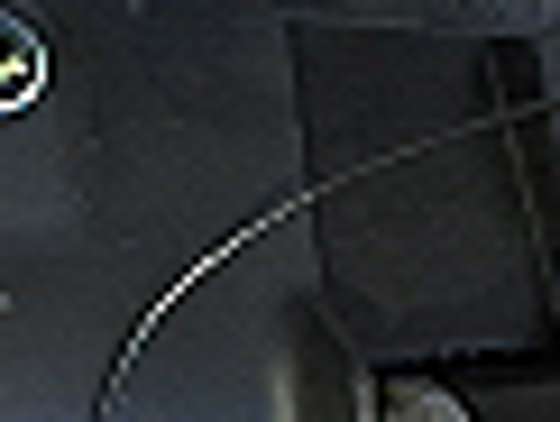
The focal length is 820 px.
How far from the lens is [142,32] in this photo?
47.4 cm

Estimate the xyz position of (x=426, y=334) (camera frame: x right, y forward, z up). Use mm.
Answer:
(93, 513, -78)

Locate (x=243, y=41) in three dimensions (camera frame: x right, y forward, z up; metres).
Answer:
(-0.021, 0.499, 0.100)

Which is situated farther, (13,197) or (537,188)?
(537,188)

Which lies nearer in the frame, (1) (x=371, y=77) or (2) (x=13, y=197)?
(2) (x=13, y=197)

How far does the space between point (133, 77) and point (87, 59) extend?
1.02 inches

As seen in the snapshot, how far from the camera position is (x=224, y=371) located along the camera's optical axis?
0.432 m

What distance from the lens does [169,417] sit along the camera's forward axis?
41.4 centimetres

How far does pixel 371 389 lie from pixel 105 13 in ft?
0.827

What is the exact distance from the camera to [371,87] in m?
0.575

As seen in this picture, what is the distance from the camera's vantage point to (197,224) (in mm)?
451

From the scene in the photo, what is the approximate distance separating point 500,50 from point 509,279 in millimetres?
177

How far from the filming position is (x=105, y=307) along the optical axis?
0.420 meters

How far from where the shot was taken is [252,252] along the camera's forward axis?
45.8cm

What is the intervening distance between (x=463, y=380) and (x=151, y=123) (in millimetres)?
218

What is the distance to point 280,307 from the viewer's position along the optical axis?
0.454m

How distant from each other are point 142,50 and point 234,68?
0.054m

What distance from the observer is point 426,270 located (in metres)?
0.531

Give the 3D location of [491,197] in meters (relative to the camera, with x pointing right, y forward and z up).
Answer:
(0.148, 0.575, 0.009)

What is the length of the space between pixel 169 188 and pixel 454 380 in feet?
0.603
